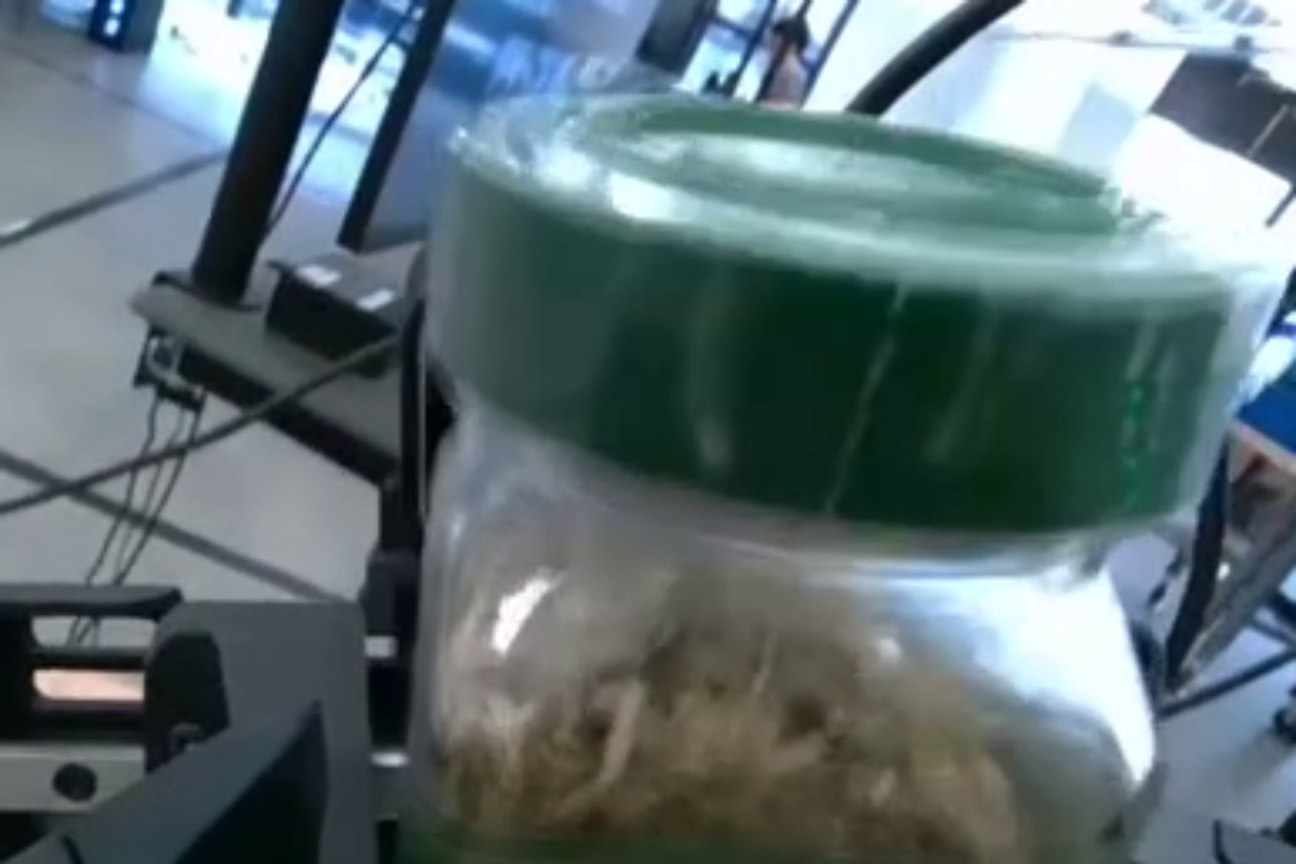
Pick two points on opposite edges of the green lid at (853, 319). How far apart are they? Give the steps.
Actual size ≈ 4.5 cm
Opposite edges: (438, 237), (1229, 395)
Apparent size = √((1229 - 438)² + (395 - 237)²) = 807 px
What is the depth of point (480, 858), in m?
0.06
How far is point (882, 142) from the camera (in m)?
0.08
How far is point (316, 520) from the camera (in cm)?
267.3
